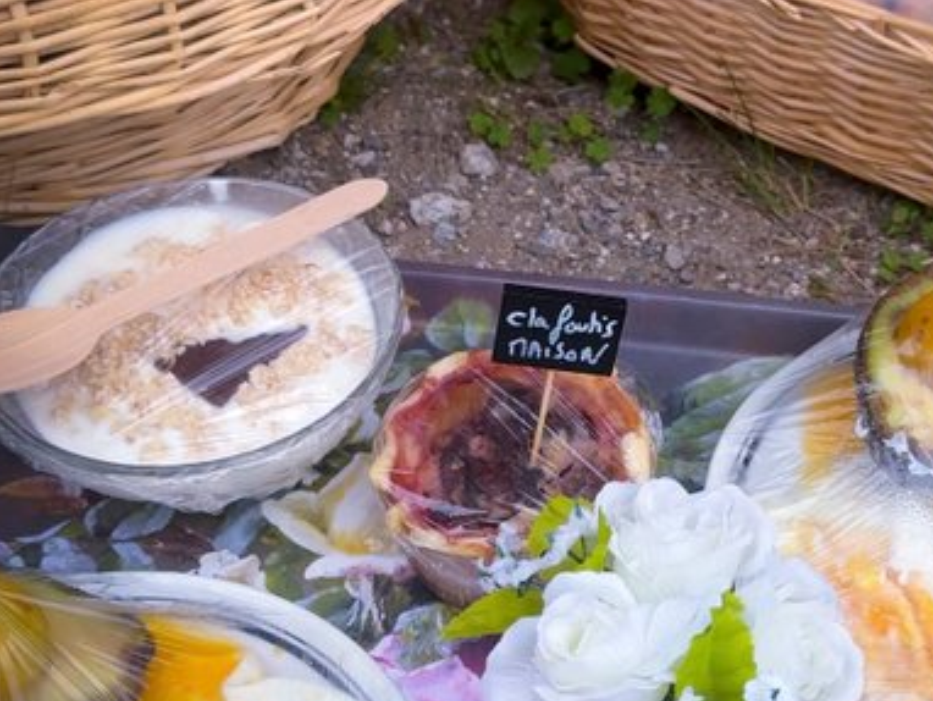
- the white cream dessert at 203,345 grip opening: 11 cm.
